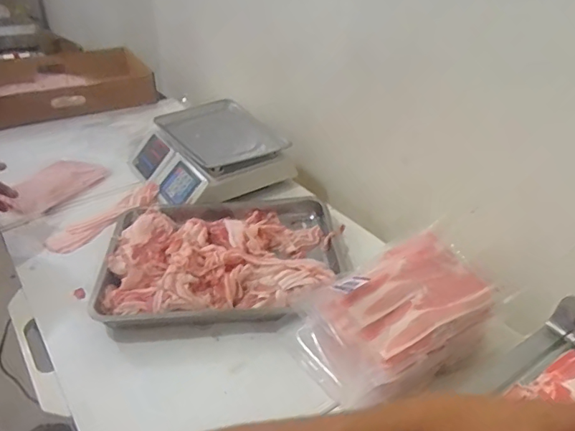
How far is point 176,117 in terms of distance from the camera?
4.043ft

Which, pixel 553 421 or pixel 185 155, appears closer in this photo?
pixel 553 421

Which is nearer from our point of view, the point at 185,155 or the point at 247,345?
the point at 247,345

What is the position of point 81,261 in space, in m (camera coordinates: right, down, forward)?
(-0.433, 0.096, 0.970)

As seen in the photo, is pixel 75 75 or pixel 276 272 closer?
pixel 276 272

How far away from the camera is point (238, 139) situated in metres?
1.268

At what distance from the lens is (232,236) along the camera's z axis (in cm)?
90.2

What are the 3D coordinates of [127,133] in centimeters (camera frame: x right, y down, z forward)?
(-46.5, -24.0, 134.6)

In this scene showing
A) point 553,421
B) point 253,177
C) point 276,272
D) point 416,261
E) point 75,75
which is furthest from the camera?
point 75,75

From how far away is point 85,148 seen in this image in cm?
133.1

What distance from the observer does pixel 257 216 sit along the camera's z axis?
102.4cm

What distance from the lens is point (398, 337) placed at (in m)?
0.653

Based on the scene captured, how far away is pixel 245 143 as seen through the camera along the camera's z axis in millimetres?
1268

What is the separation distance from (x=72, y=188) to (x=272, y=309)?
0.676m

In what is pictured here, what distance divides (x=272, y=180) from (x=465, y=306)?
1.883ft

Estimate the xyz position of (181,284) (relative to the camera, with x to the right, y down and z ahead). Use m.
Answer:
(-0.181, 0.117, 0.787)

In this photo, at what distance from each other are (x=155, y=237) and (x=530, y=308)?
66.5 centimetres

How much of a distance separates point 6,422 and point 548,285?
179.0 centimetres

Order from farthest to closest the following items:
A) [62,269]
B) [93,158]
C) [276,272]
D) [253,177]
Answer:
[93,158] → [253,177] → [62,269] → [276,272]

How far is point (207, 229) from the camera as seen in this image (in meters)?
0.930

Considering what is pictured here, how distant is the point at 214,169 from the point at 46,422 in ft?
4.222

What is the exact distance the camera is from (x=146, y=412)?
686 millimetres

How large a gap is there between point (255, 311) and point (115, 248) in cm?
29.7
